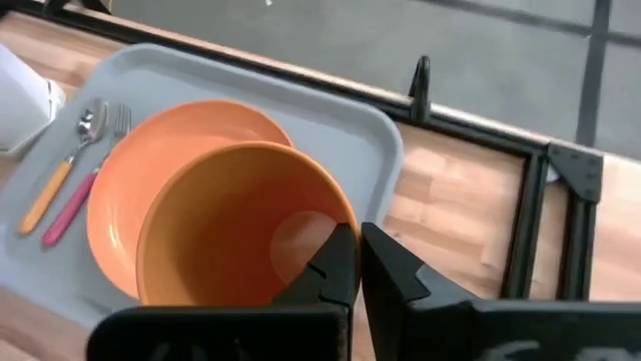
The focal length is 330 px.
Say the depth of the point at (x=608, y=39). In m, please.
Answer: 1.48
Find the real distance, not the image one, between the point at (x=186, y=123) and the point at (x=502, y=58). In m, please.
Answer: 1.51
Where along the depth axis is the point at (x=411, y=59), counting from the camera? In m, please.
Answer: 1.48
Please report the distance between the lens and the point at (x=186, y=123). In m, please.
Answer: 0.42
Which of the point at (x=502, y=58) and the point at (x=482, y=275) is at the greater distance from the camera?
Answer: point at (x=502, y=58)
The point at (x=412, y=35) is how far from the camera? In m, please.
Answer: 1.54
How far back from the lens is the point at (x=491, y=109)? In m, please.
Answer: 1.36
